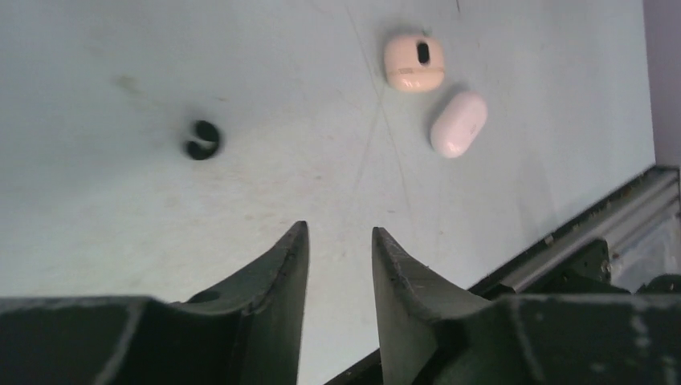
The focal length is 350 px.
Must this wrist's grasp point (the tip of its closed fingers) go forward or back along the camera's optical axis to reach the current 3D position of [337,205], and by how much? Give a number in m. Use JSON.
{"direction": "forward", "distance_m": 0.131}

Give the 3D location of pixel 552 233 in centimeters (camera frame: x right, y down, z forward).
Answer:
(25.4, 4.8, 41.6)

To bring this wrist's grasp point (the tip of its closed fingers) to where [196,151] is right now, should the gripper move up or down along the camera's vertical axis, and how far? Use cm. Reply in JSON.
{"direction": "up", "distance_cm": 4.5}

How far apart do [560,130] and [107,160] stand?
1.459 feet

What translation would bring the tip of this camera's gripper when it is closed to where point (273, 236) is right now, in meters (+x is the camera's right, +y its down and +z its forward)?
(-0.050, 0.015, 0.110)

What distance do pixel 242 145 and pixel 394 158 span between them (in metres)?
0.129

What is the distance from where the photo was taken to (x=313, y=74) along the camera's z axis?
0.856ft

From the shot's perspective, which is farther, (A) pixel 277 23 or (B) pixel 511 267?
(B) pixel 511 267

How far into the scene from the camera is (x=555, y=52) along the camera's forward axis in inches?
15.01

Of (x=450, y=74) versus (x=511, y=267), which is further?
(x=511, y=267)

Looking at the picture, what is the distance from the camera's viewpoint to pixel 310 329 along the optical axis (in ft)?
0.920

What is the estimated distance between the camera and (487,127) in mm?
346

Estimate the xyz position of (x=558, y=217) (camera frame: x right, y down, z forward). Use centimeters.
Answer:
(26.1, 3.0, 41.4)

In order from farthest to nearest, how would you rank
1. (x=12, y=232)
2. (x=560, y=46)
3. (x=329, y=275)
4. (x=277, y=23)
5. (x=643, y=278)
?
1. (x=643, y=278)
2. (x=560, y=46)
3. (x=329, y=275)
4. (x=277, y=23)
5. (x=12, y=232)

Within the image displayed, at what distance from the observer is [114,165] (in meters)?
0.210

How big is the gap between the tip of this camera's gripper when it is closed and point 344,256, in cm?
14.3

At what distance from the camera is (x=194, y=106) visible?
8.94 inches

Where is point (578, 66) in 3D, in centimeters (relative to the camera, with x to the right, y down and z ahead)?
(27.7, -15.0, 40.2)

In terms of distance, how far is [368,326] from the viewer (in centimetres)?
30.6

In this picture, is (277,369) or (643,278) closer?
(277,369)

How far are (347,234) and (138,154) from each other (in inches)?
6.35

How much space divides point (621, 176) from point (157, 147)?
556mm

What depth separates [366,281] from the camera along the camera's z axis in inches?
11.83

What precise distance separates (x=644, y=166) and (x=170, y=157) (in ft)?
1.990

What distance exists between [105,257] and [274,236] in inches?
4.22

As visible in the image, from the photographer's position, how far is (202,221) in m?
0.236

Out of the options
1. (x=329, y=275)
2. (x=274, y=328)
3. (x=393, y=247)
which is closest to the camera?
(x=274, y=328)
